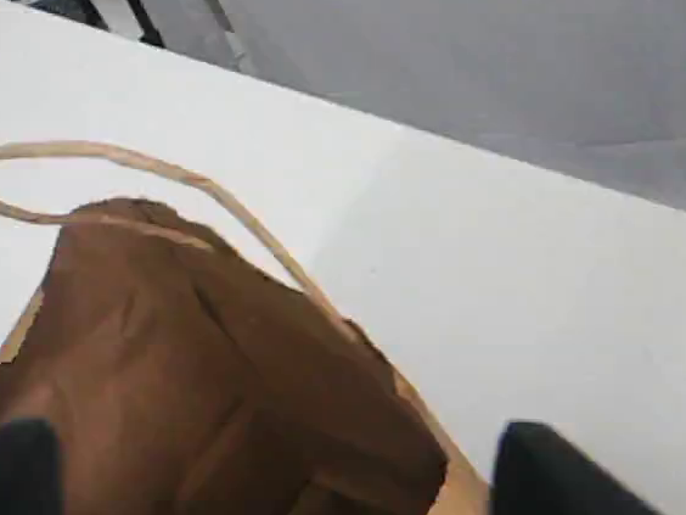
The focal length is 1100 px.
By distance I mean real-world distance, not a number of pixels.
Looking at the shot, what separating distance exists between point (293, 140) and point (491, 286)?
190 millimetres

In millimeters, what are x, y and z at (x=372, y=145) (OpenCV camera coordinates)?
(18, -68, 674)

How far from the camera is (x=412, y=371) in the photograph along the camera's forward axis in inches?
22.65

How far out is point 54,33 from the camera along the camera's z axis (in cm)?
90.1

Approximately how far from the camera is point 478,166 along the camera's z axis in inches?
24.81

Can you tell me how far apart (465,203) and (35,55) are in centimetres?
44.5

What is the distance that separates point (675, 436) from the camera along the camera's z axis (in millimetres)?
498

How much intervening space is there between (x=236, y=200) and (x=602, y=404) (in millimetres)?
275

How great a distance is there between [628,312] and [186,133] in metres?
0.345

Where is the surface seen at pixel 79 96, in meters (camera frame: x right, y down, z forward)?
(-0.202, -0.123, 0.835)

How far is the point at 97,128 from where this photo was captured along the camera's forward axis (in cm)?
80.5

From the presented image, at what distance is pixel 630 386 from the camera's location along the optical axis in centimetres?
52.0

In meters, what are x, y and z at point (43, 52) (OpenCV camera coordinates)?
(-0.246, -0.168, 0.893)

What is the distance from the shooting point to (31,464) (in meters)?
0.104

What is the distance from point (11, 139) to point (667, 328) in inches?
20.82

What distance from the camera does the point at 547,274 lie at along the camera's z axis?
0.572m

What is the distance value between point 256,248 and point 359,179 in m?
0.075

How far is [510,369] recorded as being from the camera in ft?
1.808
